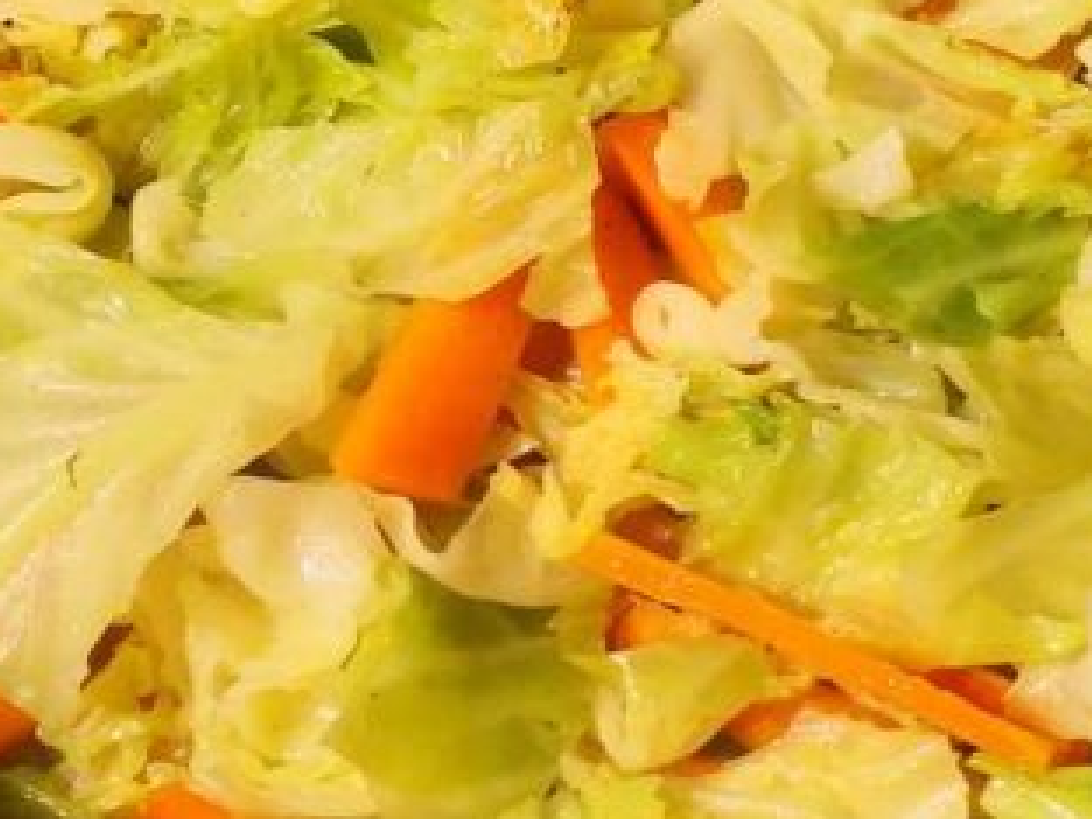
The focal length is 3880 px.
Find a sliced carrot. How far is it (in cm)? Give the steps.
Position in the image: (817, 649)
Edges: (586, 544), (1058, 761)
Size in pixels = sqrt((1058 - 586)**2 + (761 - 544)**2) = 519 px
Real size ~ 6.1 cm
Depth = focal length * real size / size in pixels = 3880 * 6.1 / 519 = 45.6 cm
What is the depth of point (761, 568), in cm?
45.9
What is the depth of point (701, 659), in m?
0.455
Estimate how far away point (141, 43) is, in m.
0.497
